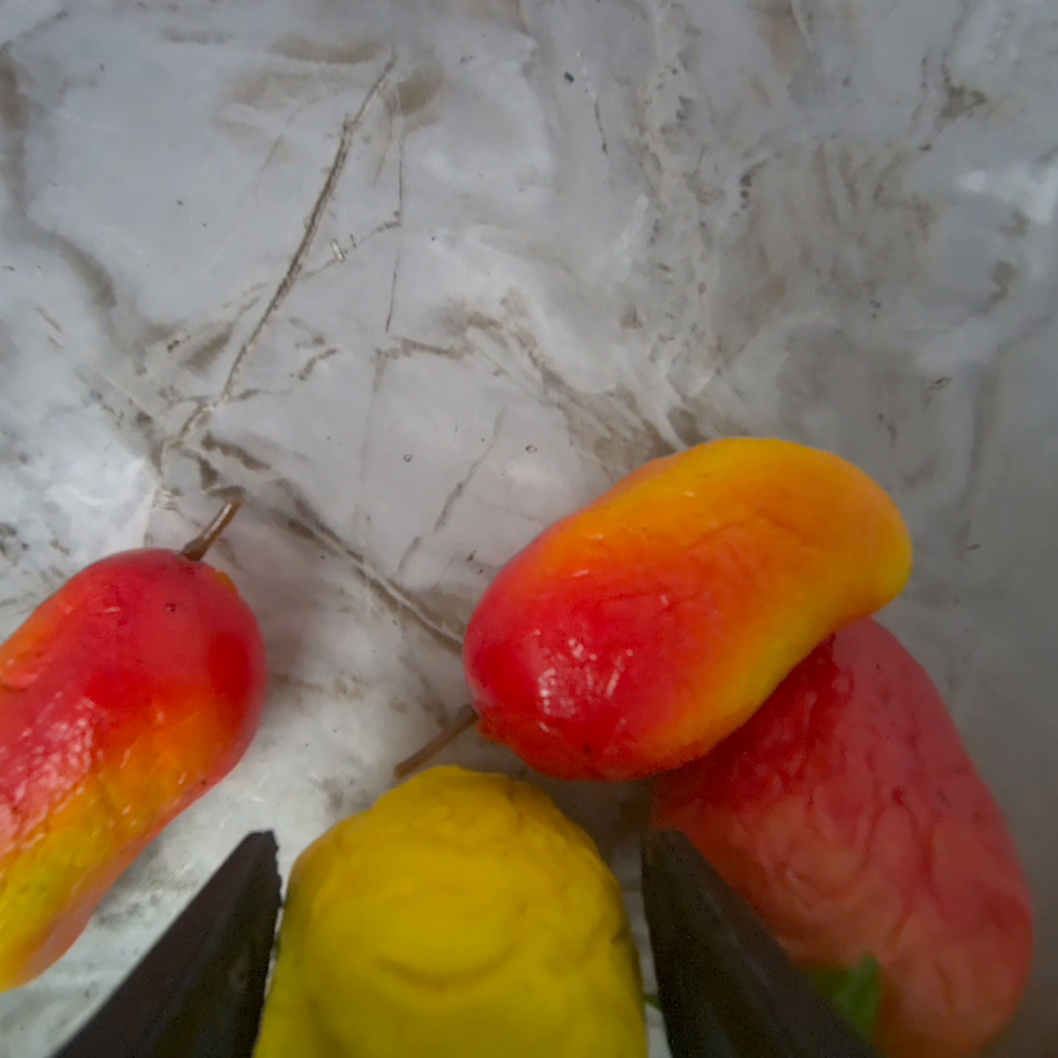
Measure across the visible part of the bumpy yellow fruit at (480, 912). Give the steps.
Actual size ≈ 5.5 cm
Edge pixels: (285, 912), (624, 912)
Size in the image = 624 - 285 = 339 px
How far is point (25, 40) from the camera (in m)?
0.147
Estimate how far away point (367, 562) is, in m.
0.138
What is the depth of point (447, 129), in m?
0.148
